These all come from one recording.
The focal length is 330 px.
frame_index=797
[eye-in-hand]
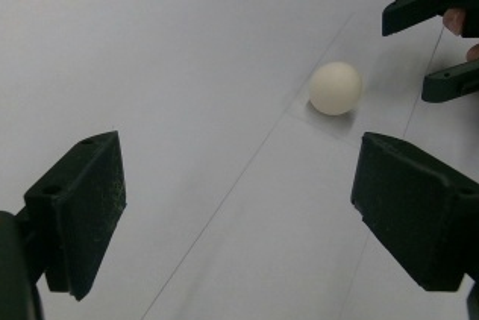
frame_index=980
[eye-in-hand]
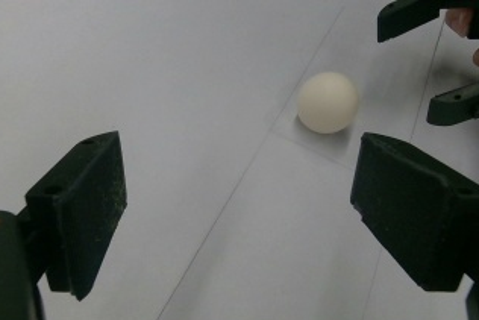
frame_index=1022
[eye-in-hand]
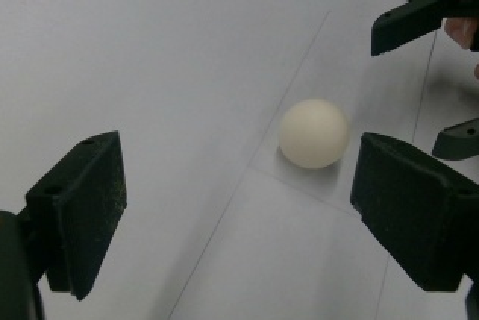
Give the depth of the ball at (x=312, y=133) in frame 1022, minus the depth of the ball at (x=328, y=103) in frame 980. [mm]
-31
